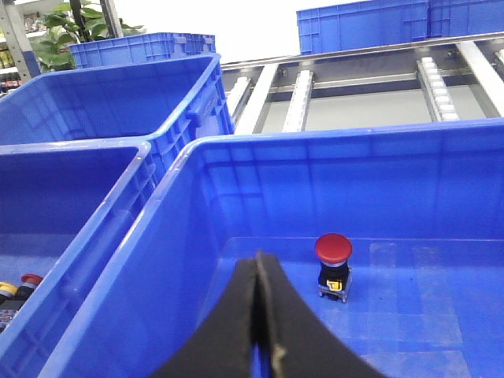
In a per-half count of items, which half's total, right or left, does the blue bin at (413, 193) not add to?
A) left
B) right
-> A)
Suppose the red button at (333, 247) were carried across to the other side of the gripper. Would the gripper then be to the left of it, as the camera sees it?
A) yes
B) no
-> B)
